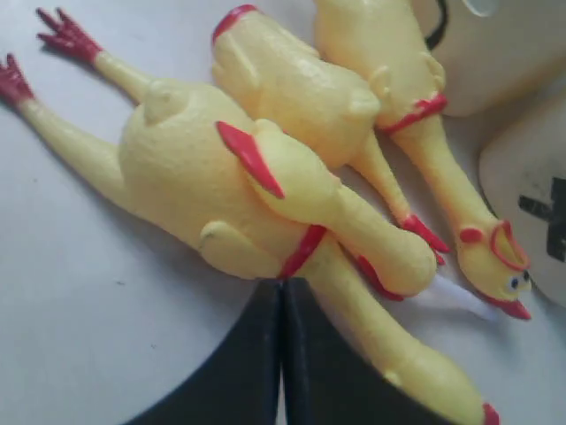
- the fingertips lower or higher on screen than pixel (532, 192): Lower
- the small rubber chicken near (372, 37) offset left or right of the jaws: Right 2.7 inches
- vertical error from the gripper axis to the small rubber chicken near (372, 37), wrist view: Up 2.6 inches
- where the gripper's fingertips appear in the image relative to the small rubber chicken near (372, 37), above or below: Below
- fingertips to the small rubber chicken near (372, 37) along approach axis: 9.1 inches
